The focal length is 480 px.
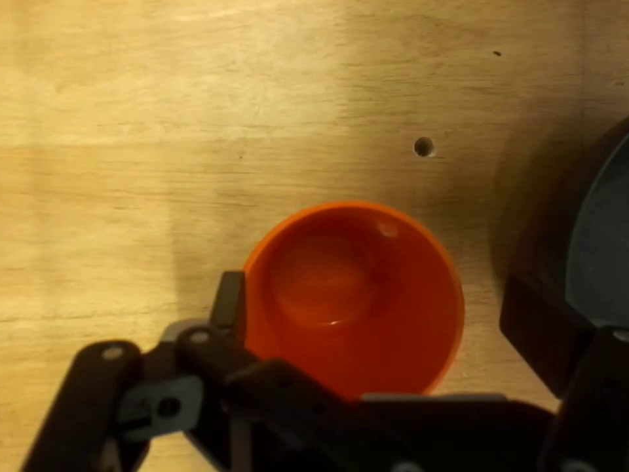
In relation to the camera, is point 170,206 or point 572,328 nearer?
point 572,328

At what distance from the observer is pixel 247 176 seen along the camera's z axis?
0.783 feet

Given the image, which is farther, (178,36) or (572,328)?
(178,36)

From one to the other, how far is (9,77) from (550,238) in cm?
25.8

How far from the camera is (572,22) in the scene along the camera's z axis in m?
0.245

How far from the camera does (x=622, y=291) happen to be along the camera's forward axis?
0.824ft

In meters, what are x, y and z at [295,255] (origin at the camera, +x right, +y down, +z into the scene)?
(-0.010, 0.009, 0.233)

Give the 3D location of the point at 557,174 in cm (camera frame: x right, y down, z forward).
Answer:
(12.1, -3.1, 24.9)

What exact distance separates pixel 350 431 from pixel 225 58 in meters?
0.203

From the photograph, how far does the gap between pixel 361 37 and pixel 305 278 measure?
12.1 centimetres

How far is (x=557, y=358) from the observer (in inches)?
5.29

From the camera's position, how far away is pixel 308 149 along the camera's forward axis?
0.240m

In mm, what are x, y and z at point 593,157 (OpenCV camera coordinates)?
(107, -30, 193)

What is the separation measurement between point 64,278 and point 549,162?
9.88 inches

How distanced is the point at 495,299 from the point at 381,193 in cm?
8.0

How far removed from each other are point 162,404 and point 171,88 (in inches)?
6.70

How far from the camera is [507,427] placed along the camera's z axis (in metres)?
0.091

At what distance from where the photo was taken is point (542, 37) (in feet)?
0.802

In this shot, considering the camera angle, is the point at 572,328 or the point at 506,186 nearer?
the point at 572,328

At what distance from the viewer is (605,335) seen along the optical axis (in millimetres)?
122

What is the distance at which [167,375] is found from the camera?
0.108 meters
